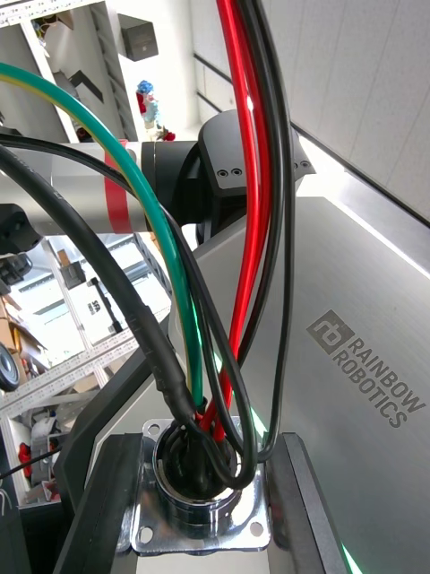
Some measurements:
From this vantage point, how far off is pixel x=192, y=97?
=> 353.4 cm
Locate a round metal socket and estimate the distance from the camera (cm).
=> x=202, y=503, 8.4 cm
